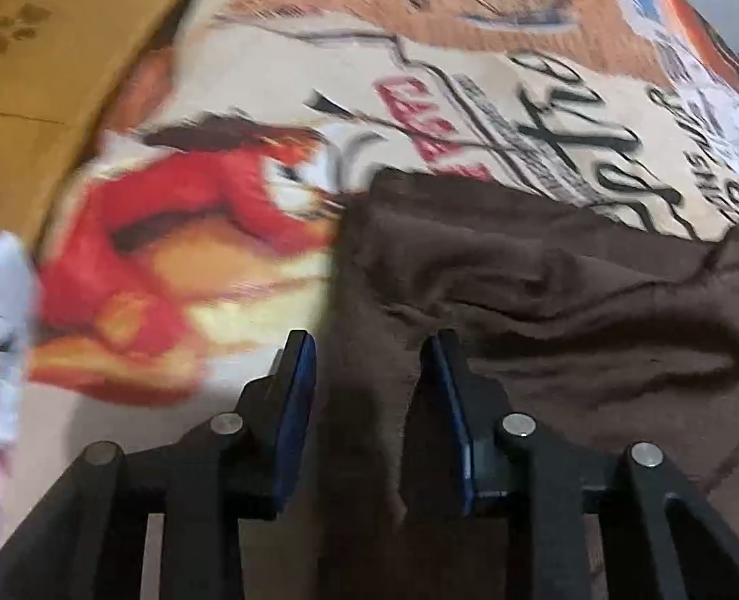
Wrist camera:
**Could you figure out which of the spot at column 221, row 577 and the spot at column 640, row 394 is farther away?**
the spot at column 640, row 394

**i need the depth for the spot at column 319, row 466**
~4.7 in

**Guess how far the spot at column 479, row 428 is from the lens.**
~3.1 in

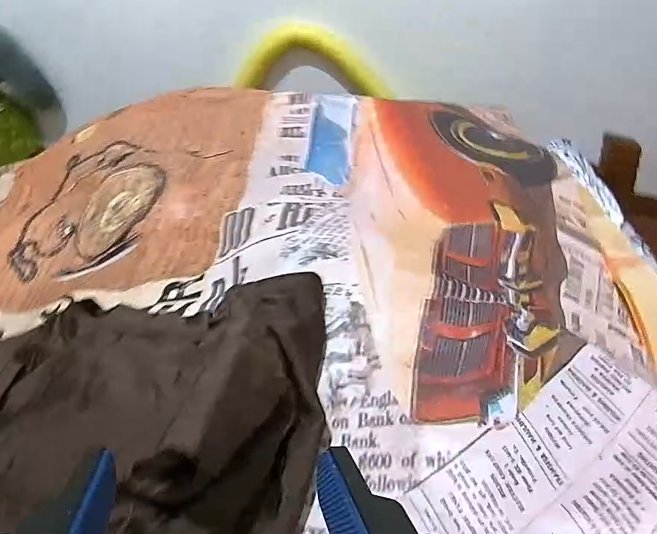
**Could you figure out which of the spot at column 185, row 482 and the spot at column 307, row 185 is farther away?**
the spot at column 307, row 185

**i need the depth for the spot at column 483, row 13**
~42.7 in

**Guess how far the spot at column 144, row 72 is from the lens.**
~51.8 in

